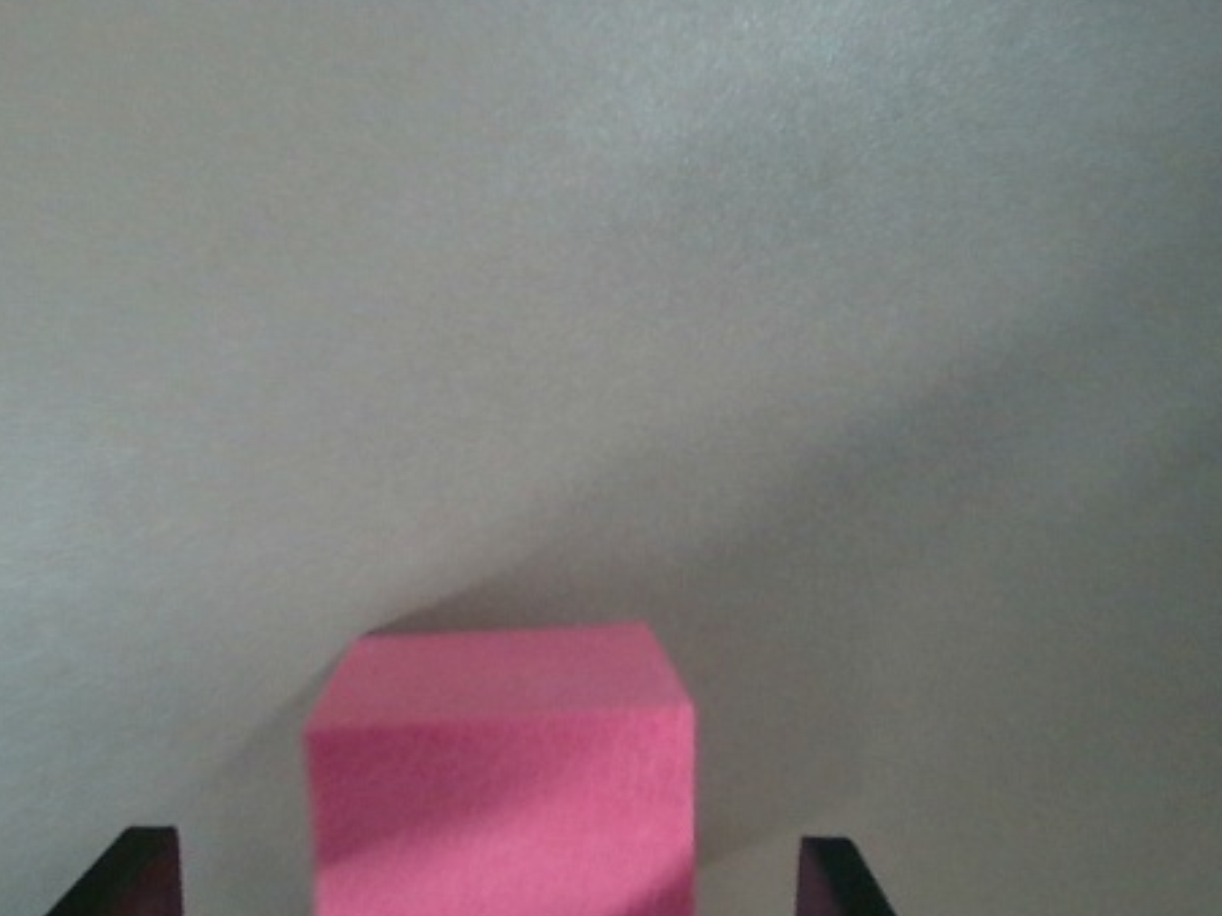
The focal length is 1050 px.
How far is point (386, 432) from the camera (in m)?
0.215
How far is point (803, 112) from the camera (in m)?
0.213
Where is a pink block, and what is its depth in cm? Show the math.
Position in the image: (502, 776)
Edges: (315, 862), (691, 845)
Apparent span = sqrt((691 - 315)^2 + (862 - 845)^2) = 376 px
Actual span ≈ 5.8 cm
Depth = focal length * actual span / apparent span = 1050 * 5.8 / 376 = 16.2 cm
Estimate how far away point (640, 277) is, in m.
0.215
